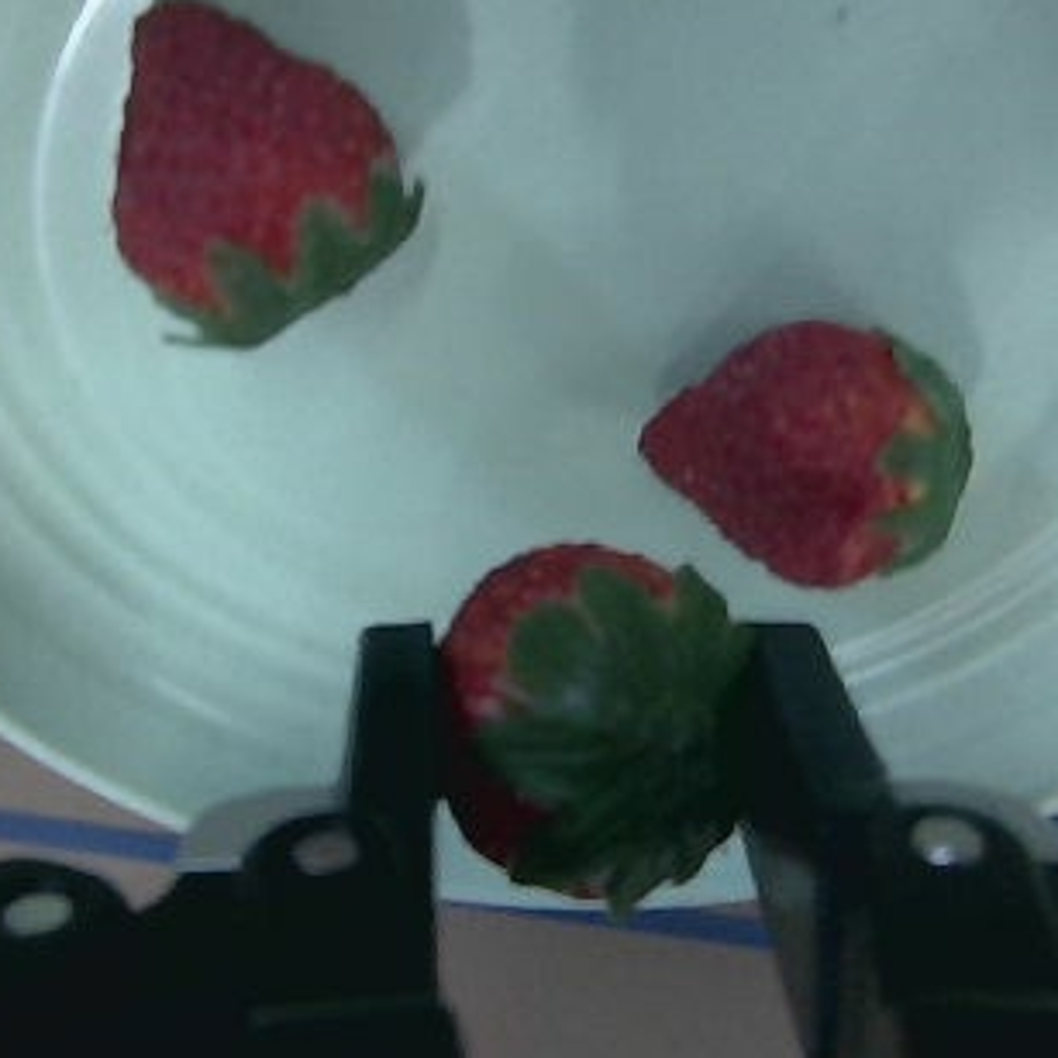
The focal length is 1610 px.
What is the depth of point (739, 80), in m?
0.177
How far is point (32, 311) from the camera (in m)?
0.195
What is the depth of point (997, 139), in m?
0.180
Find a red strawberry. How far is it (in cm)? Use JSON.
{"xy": [263, 201], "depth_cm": 16.0}
